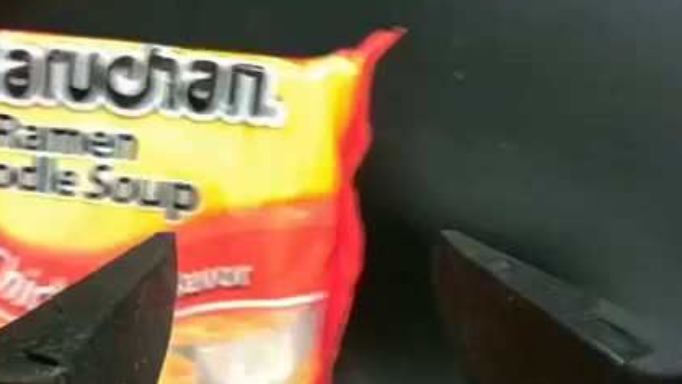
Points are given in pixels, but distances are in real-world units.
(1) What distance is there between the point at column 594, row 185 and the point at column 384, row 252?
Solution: 0.055 m
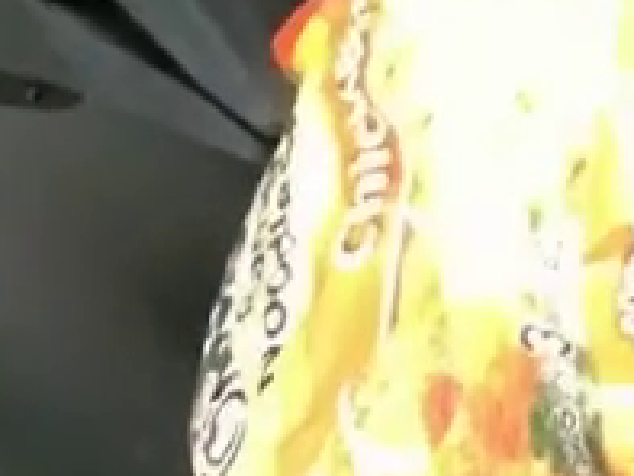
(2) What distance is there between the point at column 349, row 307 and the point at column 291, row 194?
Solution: 0.030 m
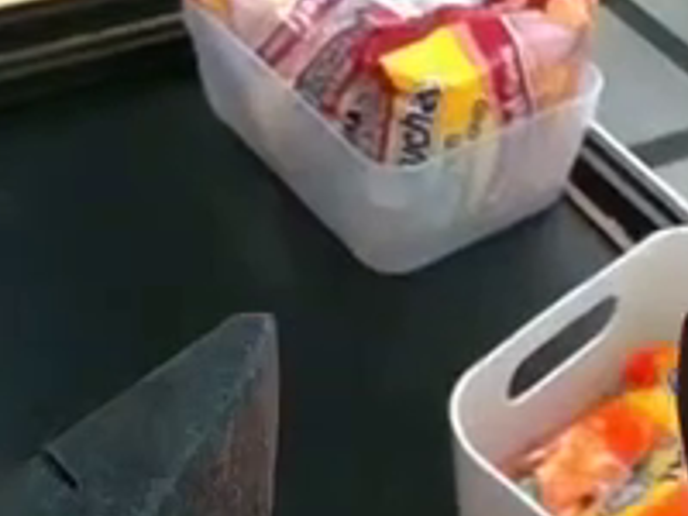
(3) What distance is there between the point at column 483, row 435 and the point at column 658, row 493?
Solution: 0.066 m
